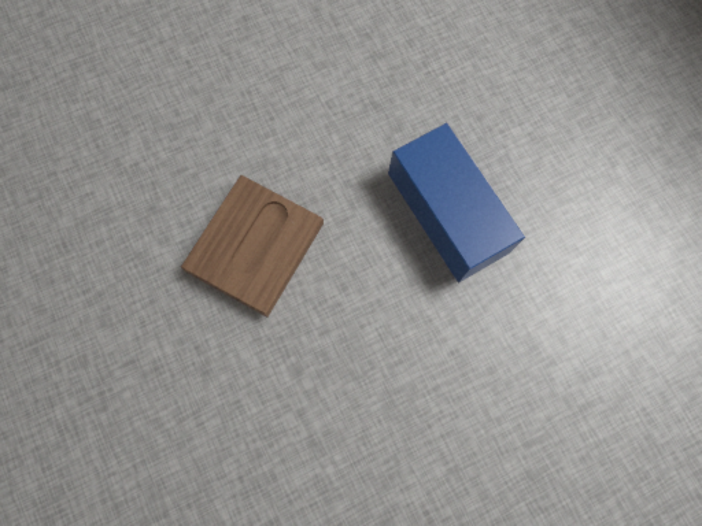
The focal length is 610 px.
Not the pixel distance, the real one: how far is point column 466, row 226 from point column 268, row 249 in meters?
0.134 metres
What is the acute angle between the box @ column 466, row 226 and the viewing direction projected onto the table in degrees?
35°
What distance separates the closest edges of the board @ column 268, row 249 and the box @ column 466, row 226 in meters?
0.059 metres
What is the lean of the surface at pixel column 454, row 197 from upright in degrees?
90°
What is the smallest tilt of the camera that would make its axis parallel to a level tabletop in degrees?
75°
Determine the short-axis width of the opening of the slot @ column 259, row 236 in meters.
0.019 metres
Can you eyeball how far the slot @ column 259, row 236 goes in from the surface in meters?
0.004 metres
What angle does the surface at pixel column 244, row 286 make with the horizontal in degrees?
0°
